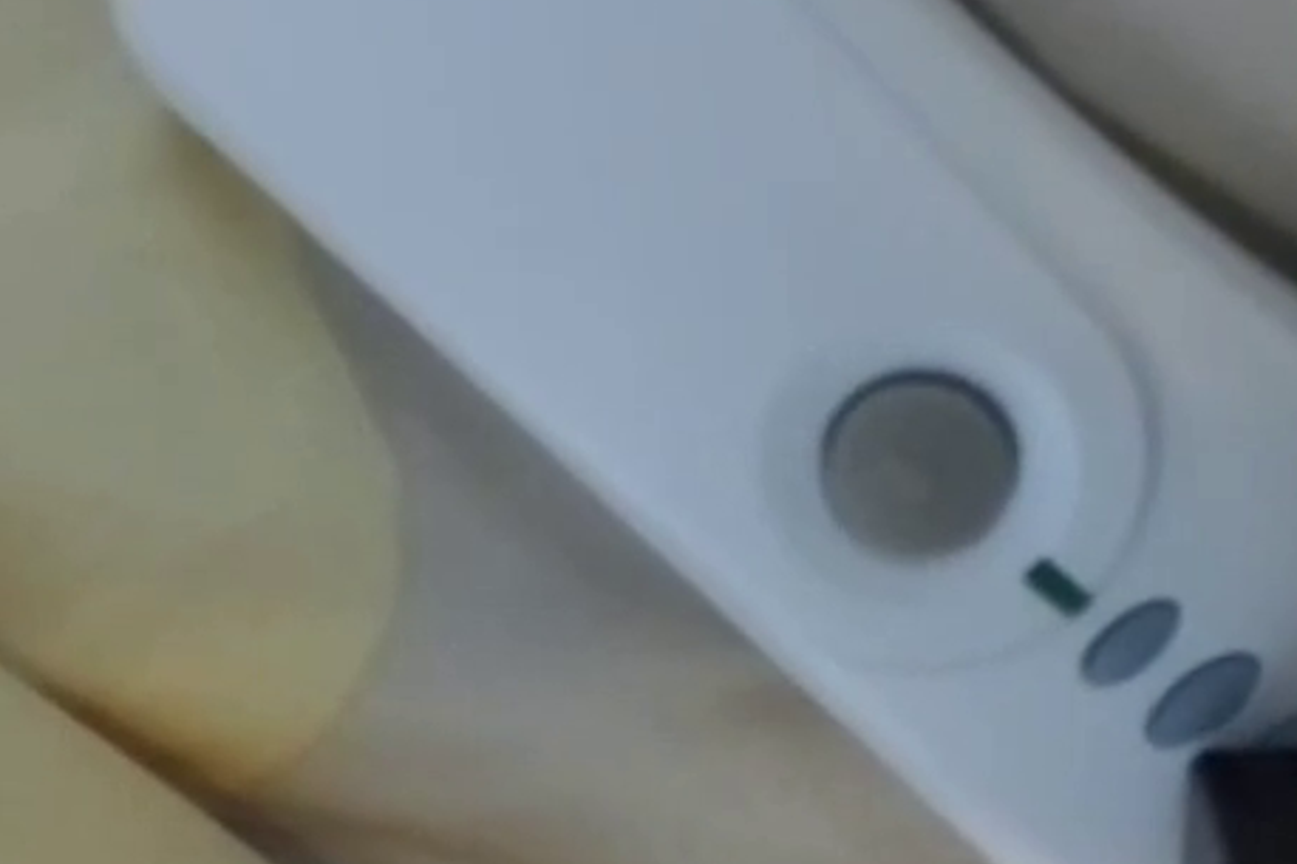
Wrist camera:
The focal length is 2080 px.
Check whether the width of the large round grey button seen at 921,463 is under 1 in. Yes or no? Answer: Yes
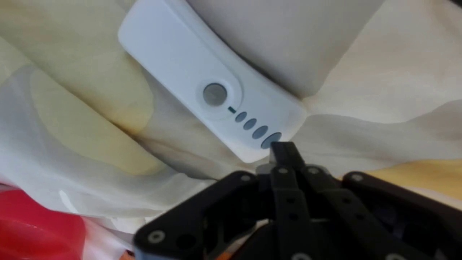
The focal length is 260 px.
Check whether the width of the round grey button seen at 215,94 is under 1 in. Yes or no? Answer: Yes
